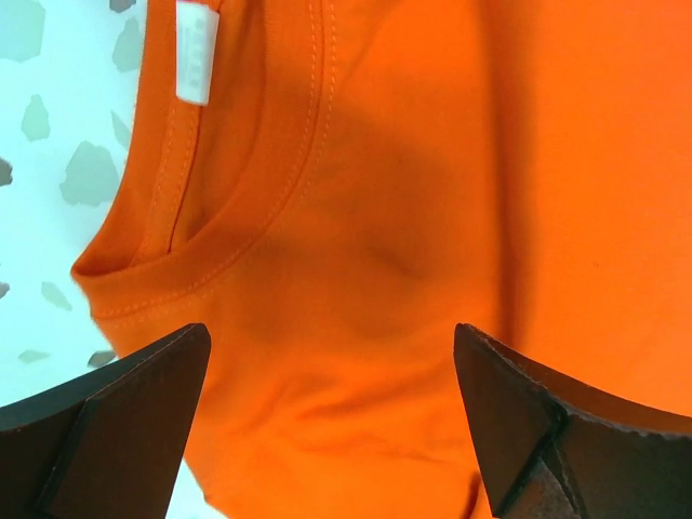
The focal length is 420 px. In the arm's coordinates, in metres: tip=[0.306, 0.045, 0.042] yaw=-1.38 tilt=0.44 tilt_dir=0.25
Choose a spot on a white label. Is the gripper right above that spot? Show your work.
White label: at (197, 49)
Spot straight below the gripper: (334, 294)
Gap right in the picture: about -0.041 m
Gap up in the picture: about 0.090 m
Picture right, in the arm's axes = (cos(yaw), sin(yaw)) = (cos(-1.38), sin(-1.38)) = (0.190, -0.982)
Picture up, in the arm's axes = (-sin(yaw), cos(yaw)) = (0.982, 0.190)
Move = gap right * picture right + gap up * picture up = -0.041 * (0.190, -0.982) + 0.090 * (0.982, 0.190) = (0.081, 0.057) m
Goal = tip + move = (0.306, 0.045) + (0.081, 0.057) = (0.387, 0.102) m
Length of the move = sqrt(0.081^2 + 0.057^2) = 0.099 m
Lined up (within 0.02 m)? 0.099 >= 0.02, so no
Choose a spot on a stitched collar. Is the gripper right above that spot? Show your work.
Stitched collar: at (200, 265)
Spot straight below the gripper: (334, 294)
Gap right in the picture: about -0.052 m
Gap up in the picture: about 0.014 m
Picture right, in the arm's axes = (cos(yaw), sin(yaw)) = (cos(-1.38), sin(-1.38)) = (0.190, -0.982)
Picture up, in the arm's axes = (-sin(yaw), cos(yaw)) = (0.982, 0.190)
Move = gap right * picture right + gap up * picture up = -0.052 * (0.190, -0.982) + 0.014 * (0.982, 0.190) = (0.004, 0.054) m
Goal = tip + move = (0.306, 0.045) + (0.004, 0.054) = (0.310, 0.099) m
Length of the move = sqrt(0.004^2 + 0.054^2) = 0.054 m
Lined up (within 0.02 m)? 0.054 >= 0.02, so no
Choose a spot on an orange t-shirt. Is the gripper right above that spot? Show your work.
Orange t-shirt: at (454, 195)
Spot straight below the gripper: (334, 294)
Gap right in the picture: about 0.045 m
Gap up in the picture: about 0.042 m
Picture right, in the arm's axes = (cos(yaw), sin(yaw)) = (cos(-1.38), sin(-1.38)) = (0.190, -0.982)
Picture up, in the arm's axes = (-sin(yaw), cos(yaw)) = (0.982, 0.190)
Move = gap right * picture right + gap up * picture up = 0.045 * (0.190, -0.982) + 0.042 * (0.982, 0.190) = (0.050, -0.036) m
Goal = tip + move = (0.306, 0.045) + (0.050, -0.036) = (0.356, 0.009) m
Length of the move = sqrt(0.050^2 + (-0.036)^2) = 0.062 m
Lined up (within 0.02 m)? 0.062 >= 0.02, so no
